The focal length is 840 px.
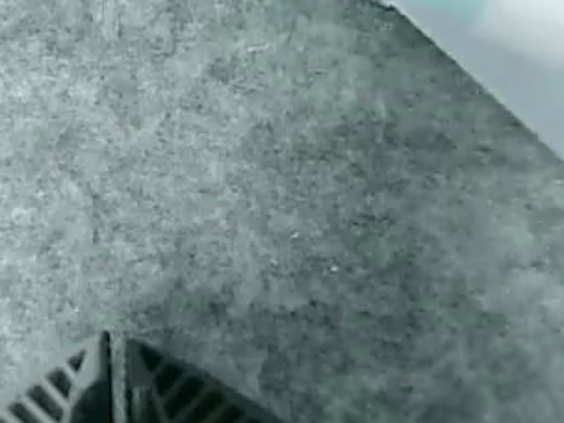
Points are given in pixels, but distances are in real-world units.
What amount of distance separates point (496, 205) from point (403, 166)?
0.019 metres

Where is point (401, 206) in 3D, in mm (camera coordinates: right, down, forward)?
(23, -1, 167)

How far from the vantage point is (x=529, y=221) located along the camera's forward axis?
169 mm

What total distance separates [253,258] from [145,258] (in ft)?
0.068

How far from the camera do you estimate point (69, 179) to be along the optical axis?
162mm

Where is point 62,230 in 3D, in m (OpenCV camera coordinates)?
(-0.043, 0.004, 0.159)

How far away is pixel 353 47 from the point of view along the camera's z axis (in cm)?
17.5

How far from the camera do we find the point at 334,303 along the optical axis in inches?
6.31

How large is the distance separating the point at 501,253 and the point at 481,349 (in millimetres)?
19

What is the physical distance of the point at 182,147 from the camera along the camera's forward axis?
16.6 centimetres

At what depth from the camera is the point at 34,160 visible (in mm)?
162

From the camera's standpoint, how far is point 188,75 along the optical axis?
170 millimetres

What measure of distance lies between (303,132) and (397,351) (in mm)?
46

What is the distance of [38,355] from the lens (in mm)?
152

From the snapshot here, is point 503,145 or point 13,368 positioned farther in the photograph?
point 503,145

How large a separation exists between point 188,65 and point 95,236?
1.59 inches

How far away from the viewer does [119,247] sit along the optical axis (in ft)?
0.522

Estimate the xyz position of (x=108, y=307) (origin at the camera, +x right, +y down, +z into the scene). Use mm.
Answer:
(-33, 18, 156)

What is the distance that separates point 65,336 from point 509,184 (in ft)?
0.297

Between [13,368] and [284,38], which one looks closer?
[13,368]
